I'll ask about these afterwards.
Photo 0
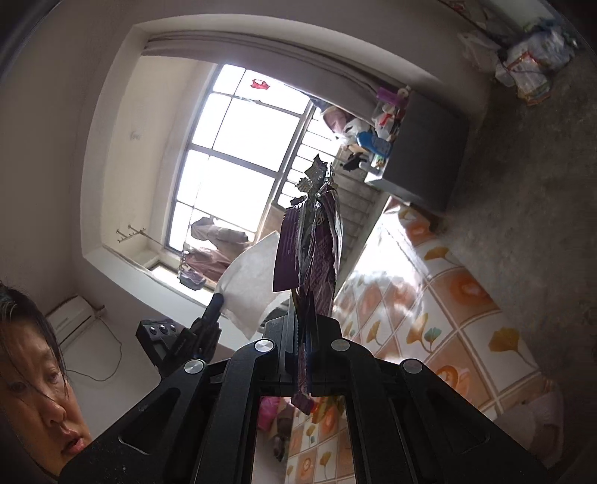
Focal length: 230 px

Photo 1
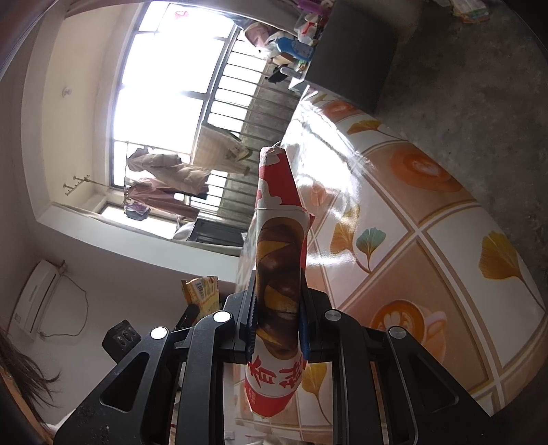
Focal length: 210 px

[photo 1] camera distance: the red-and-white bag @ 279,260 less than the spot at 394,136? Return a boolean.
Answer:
true
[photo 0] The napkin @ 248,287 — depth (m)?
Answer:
The depth is 0.3m.
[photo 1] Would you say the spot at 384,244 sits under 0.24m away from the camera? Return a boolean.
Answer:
true
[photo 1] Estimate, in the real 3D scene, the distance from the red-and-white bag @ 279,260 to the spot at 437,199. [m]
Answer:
Estimated: 0.1m.
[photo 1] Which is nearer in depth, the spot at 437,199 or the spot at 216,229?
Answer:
The spot at 437,199 sits closer.
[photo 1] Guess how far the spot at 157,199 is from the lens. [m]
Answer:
It's 2.0m away.
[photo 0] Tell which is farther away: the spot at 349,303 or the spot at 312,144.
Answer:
The spot at 312,144 is the farther one.
